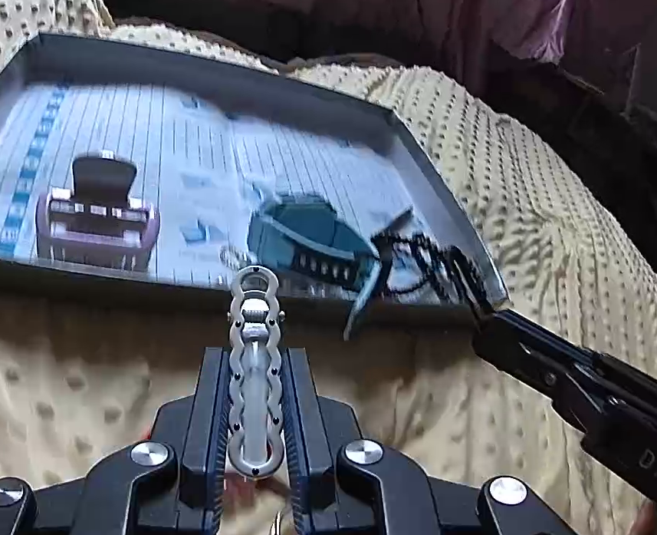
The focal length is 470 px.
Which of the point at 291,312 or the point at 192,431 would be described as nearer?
the point at 192,431

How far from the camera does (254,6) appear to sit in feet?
3.317

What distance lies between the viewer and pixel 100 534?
0.053 metres

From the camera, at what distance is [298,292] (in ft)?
0.750

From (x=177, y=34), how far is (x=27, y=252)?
15.30 inches

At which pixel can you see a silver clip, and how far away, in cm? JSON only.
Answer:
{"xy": [255, 369], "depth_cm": 11.5}

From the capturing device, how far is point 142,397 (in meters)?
0.179

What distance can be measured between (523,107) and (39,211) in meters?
1.371

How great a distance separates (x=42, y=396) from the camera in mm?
155

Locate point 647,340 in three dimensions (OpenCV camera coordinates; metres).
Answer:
(0.315, 0.073, 0.381)

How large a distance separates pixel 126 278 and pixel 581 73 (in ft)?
5.354

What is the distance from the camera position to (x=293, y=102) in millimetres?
416

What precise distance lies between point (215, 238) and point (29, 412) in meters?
0.153

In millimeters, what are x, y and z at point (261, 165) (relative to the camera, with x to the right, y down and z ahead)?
(-50, -76, 346)

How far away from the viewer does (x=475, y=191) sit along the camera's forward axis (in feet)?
1.509

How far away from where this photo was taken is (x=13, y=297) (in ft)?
0.583

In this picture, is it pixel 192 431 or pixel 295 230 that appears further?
pixel 295 230

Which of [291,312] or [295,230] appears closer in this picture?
[291,312]
